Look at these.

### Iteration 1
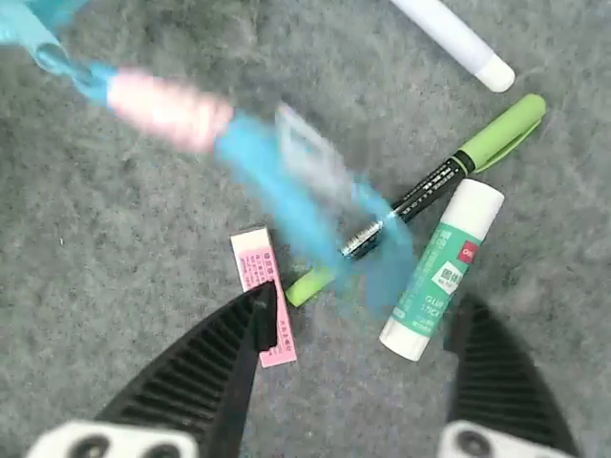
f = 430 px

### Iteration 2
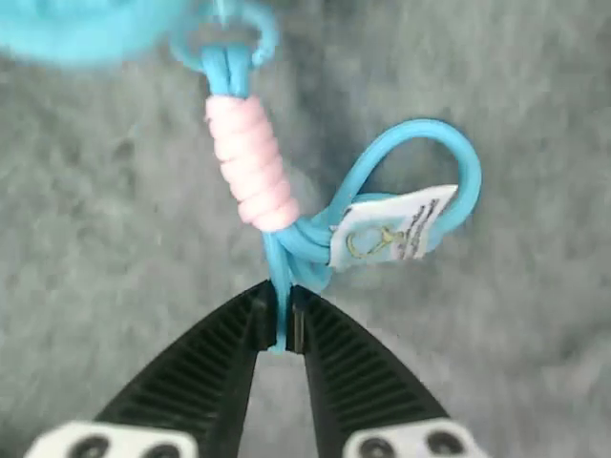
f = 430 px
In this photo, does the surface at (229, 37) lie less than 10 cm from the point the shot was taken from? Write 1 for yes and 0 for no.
0
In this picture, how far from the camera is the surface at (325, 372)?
9.7 cm
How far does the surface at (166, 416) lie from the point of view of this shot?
8.1 cm
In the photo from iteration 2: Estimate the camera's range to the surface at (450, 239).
15.5 cm
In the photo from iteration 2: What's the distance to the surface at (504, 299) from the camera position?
16.4 cm
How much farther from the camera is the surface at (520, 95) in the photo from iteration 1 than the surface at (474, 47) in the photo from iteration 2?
6.3 cm
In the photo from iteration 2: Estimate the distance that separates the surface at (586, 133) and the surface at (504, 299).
6.5 cm
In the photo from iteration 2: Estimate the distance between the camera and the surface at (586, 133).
14.1 cm
